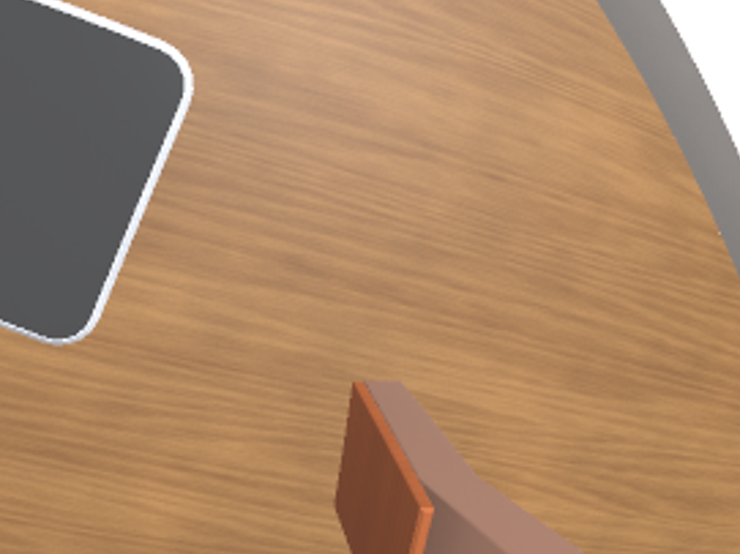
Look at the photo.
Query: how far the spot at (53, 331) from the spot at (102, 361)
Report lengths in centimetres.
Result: 2 centimetres
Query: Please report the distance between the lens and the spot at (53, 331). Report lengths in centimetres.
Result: 17 centimetres
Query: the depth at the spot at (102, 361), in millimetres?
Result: 180 millimetres
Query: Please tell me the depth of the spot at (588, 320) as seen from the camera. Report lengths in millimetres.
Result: 216 millimetres
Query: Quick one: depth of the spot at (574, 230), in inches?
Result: 8 inches
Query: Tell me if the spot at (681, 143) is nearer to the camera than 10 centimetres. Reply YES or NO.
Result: NO
